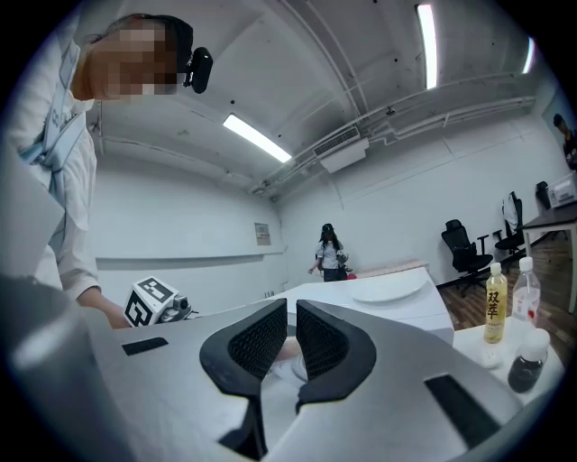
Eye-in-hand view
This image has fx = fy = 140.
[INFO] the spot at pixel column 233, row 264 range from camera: 8.2 ft
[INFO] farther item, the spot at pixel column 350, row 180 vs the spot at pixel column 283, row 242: The spot at pixel column 283, row 242
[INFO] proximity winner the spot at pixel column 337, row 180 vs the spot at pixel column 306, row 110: The spot at pixel column 306, row 110
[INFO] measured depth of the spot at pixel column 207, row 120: 5.0 ft
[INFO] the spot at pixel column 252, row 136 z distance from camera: 5.2 ft
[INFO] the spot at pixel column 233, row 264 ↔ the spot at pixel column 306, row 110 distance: 10.1 ft
